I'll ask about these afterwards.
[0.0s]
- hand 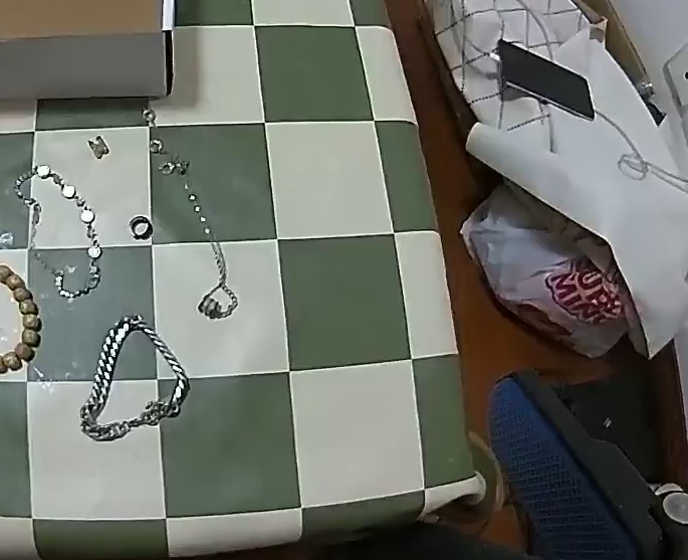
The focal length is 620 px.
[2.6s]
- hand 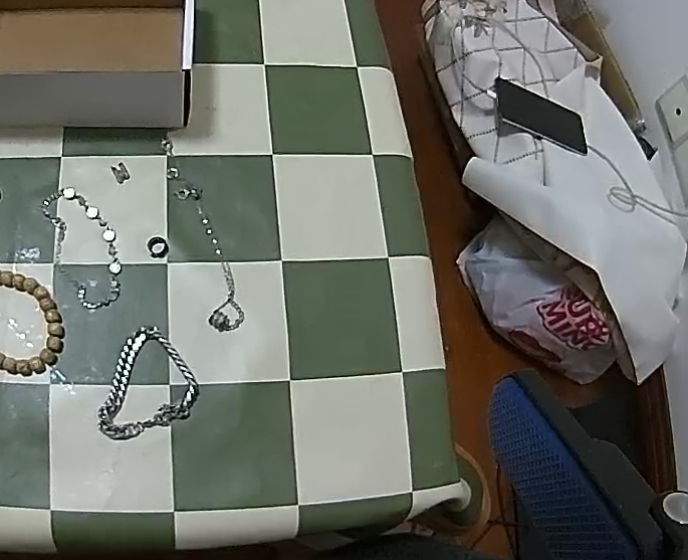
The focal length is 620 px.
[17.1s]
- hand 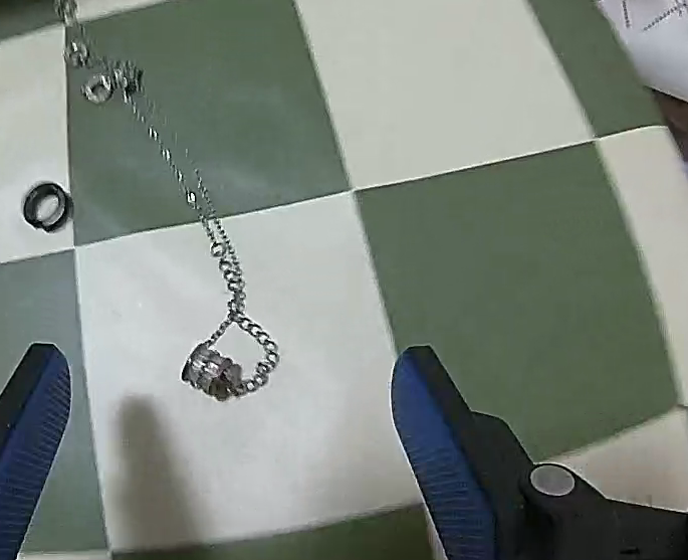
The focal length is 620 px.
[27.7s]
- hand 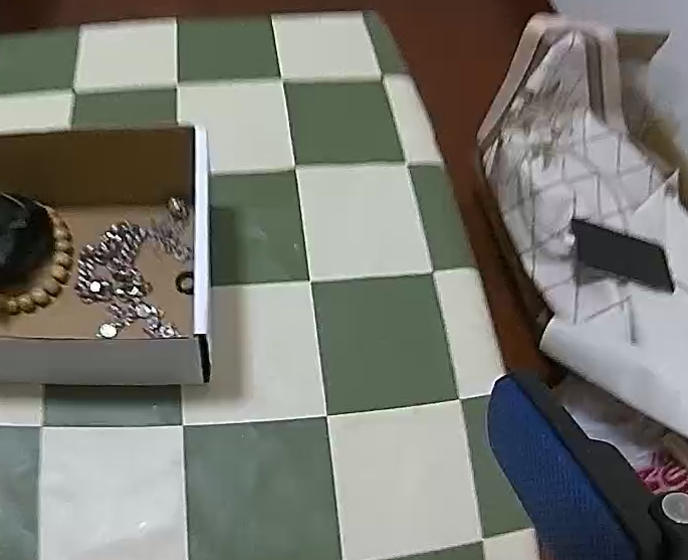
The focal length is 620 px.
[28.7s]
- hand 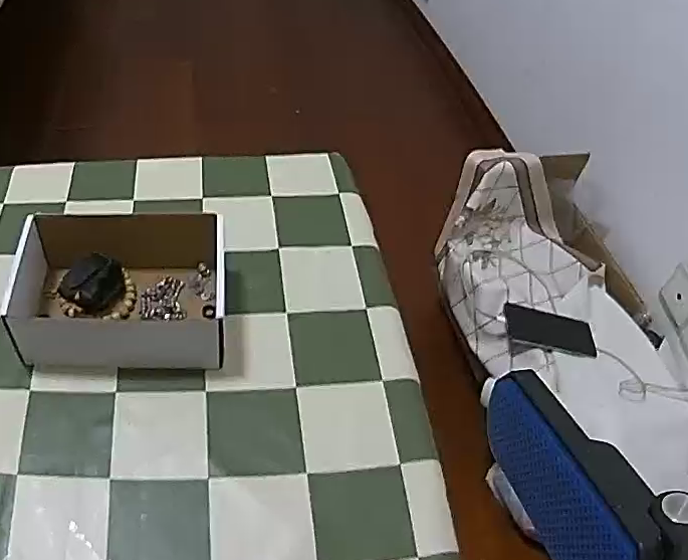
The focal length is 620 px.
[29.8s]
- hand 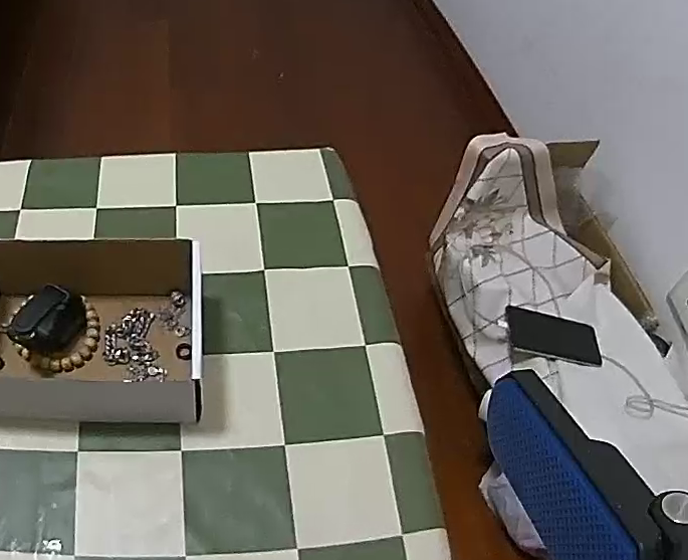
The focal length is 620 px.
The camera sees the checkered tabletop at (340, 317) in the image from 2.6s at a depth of 418 mm.
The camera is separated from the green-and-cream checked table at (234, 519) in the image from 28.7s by 442 mm.
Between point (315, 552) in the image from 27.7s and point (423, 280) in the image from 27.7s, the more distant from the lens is point (423, 280) in the image from 27.7s.
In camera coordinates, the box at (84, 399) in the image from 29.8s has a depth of 398 mm.
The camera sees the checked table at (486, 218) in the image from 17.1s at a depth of 164 mm.
